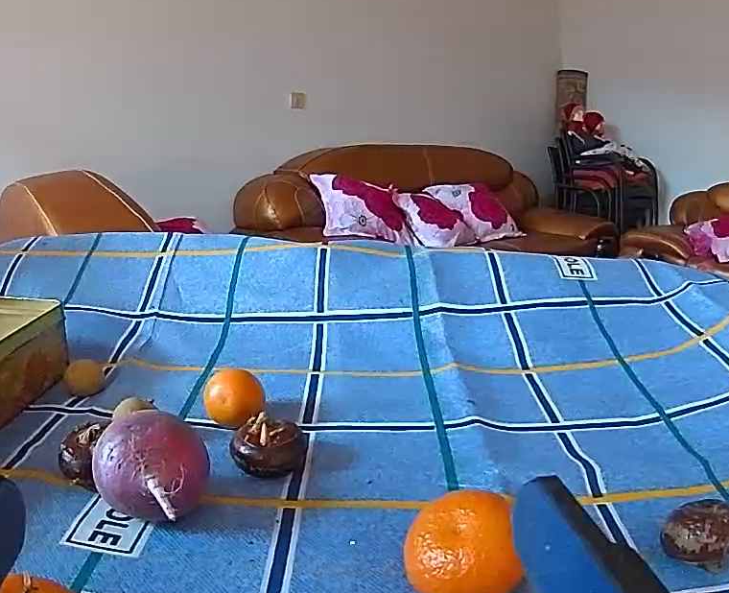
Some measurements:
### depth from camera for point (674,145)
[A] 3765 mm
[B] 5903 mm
[A]

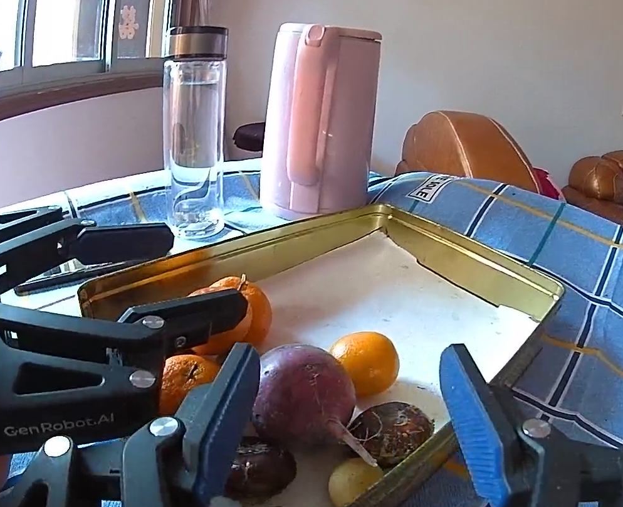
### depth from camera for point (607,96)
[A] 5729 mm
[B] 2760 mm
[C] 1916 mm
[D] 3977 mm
[C]

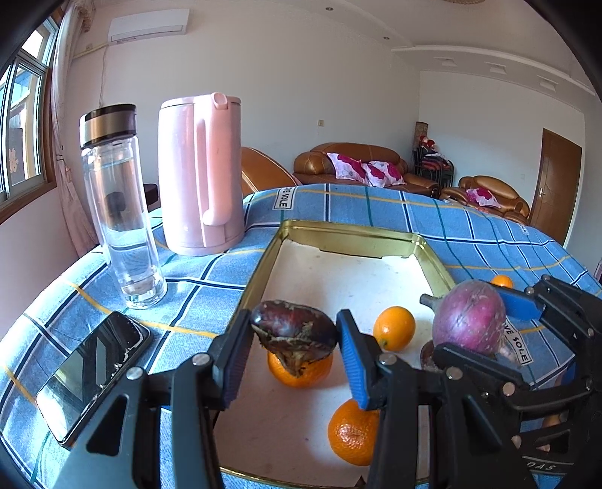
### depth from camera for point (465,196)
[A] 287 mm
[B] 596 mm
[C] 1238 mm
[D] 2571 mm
[D]

